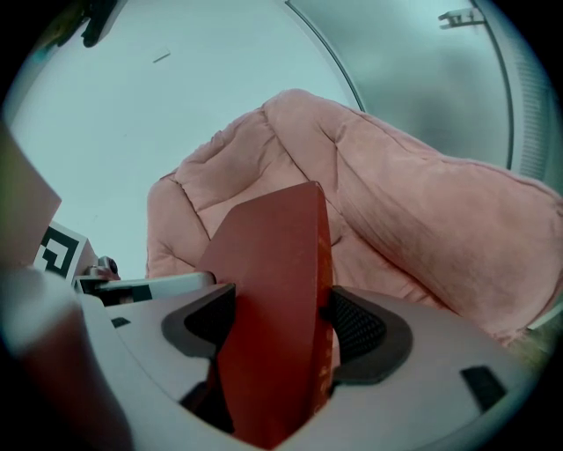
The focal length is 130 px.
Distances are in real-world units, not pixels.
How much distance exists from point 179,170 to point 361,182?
19.99 inches

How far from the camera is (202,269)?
0.123 metres

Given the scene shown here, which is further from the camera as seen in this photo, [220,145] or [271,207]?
[220,145]

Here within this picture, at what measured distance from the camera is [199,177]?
0.348m

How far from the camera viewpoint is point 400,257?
0.149 meters

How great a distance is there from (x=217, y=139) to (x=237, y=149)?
8.0 cm

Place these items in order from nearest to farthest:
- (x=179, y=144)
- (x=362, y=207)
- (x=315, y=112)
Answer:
(x=362, y=207)
(x=315, y=112)
(x=179, y=144)

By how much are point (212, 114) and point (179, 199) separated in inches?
14.21

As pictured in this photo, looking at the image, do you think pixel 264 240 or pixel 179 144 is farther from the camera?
pixel 179 144

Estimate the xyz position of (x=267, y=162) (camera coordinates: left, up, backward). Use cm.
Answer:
(4.2, 17.3, -36.4)

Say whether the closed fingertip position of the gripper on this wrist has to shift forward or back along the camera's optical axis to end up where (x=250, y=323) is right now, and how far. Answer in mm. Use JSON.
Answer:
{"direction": "back", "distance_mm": 30}

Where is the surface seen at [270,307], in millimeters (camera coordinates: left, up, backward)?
(8, -57, -80)

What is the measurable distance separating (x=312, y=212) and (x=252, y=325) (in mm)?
98

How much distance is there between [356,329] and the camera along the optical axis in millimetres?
54

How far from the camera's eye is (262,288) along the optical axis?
0.302 feet

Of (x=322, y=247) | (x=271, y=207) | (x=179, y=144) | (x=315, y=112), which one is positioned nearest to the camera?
(x=322, y=247)

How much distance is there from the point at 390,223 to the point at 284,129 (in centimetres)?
34.9

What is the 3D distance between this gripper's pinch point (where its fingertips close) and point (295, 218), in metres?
0.060

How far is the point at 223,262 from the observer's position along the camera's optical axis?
118mm

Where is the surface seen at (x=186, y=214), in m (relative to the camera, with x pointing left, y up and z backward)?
(0.290, 0.023, -0.348)

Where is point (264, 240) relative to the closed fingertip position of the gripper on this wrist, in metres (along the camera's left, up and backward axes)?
(0.009, 0.037, -0.009)

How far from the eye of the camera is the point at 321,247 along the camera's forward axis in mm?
98

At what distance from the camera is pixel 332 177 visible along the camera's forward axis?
0.290 metres

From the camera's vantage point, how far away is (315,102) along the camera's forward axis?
0.253m

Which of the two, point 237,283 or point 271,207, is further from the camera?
point 271,207

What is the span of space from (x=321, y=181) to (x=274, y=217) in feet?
0.770

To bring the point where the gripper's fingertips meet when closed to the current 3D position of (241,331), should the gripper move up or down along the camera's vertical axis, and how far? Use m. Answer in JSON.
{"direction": "down", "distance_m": 0.023}
